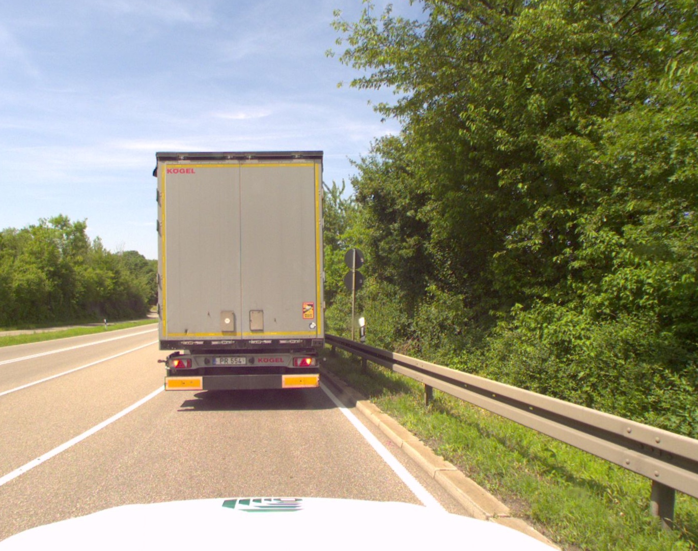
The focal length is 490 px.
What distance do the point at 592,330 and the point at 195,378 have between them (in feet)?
19.2

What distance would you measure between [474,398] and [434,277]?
9.97 metres

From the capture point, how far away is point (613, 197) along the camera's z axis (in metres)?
8.84

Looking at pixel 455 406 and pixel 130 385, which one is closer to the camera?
pixel 455 406

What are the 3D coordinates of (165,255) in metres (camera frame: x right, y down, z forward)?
(-2.86, -0.32, 7.22)

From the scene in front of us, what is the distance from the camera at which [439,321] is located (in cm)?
1372

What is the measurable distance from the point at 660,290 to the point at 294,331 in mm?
4722

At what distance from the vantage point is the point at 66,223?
60322mm

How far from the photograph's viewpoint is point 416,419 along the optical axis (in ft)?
21.0

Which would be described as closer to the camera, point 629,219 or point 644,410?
point 644,410

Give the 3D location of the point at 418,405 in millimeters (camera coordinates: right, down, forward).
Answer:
(885, 1803, 7081)

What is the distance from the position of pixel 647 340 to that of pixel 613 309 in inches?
38.5

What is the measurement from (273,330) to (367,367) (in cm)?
401

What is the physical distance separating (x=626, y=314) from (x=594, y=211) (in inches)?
65.5

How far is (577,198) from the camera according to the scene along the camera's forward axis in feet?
31.0

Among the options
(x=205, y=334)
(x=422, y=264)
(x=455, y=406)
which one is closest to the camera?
(x=205, y=334)

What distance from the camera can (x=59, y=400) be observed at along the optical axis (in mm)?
7649

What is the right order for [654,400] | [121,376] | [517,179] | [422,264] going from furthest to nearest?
[422,264], [121,376], [517,179], [654,400]

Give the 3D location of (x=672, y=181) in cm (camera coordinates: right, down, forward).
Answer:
(295, -85, 544)

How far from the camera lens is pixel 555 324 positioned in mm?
8380

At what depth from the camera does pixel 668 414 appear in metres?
5.84

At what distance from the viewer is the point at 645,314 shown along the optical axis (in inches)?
279

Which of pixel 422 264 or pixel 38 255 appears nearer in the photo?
pixel 422 264
